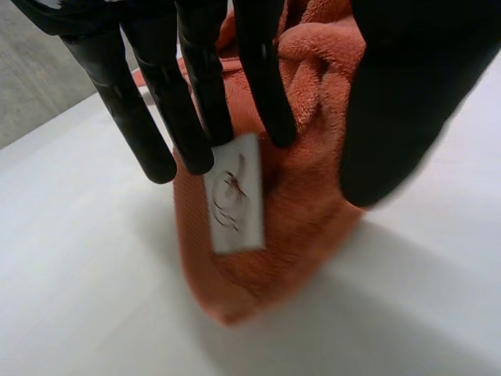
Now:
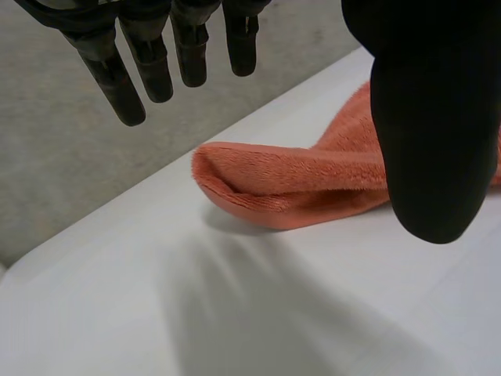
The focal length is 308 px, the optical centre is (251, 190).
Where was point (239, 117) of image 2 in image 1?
[35, 126]
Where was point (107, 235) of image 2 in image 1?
out of view
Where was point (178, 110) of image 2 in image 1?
out of view
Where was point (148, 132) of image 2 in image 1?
out of view
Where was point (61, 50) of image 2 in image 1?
out of view
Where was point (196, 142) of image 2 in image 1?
out of view
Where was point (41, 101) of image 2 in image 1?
out of view
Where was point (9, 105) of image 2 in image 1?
out of view
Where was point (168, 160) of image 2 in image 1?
out of view
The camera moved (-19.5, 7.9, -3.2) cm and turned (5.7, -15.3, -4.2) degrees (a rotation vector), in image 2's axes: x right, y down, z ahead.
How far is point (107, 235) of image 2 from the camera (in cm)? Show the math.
Match in image 1: out of view, so can't triangulate
Estimated depth ≈ 43.8 cm
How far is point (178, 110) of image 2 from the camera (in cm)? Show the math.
Match in image 1: out of view, so can't triangulate
Estimated depth ≈ 60.6 cm
